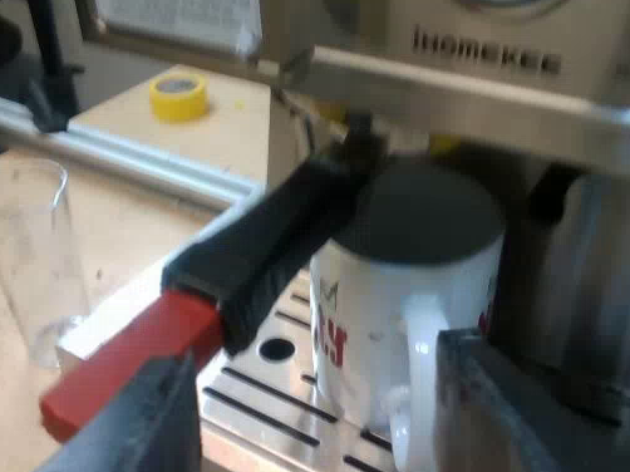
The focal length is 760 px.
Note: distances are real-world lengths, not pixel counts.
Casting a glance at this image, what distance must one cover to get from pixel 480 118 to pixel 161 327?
0.333ft

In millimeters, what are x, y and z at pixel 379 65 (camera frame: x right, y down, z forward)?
(18, -48, 216)

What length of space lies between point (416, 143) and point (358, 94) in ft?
0.17

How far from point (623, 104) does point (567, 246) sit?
0.15 m

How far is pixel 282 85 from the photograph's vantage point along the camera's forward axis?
23.9 centimetres

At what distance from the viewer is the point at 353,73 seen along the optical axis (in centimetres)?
22.2

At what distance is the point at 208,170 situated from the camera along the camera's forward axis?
602 millimetres

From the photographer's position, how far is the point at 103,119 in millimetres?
732

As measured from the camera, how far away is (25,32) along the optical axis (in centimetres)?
180.8

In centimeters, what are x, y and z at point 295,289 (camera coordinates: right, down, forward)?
(-1.1, 3.0, 42.7)

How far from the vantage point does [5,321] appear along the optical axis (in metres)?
0.50

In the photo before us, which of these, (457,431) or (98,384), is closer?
(457,431)

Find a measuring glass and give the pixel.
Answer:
(20, 252)

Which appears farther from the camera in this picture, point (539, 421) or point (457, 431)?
point (457, 431)

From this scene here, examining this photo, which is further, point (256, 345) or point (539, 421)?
point (256, 345)

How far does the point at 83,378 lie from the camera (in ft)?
0.61

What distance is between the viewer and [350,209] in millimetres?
254

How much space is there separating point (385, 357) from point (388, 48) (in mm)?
145
